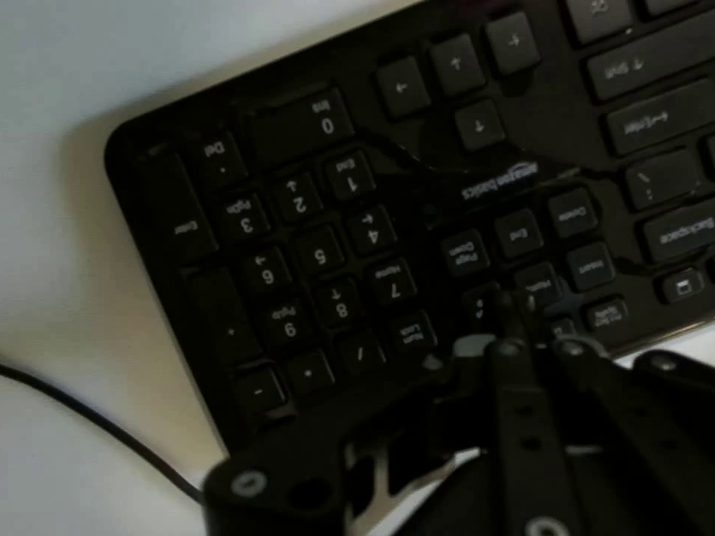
* **the keyboard near (438, 176) z distance from camera (millimeters):** 182
* **pixel (125, 465) depth estimate (millimeters):** 226
* **camera-to-pixel (238, 342) distance (millimeters):** 194
* **pixel (110, 86) depth (from camera) (millimeters):** 197
* **pixel (297, 91) distance from viewpoint (millimeters):** 183
* **pixel (461, 490) distance from viewpoint (millimeters):** 86
* **3D dist pixel (297, 91) to pixel (110, 86) (millimeters):** 67
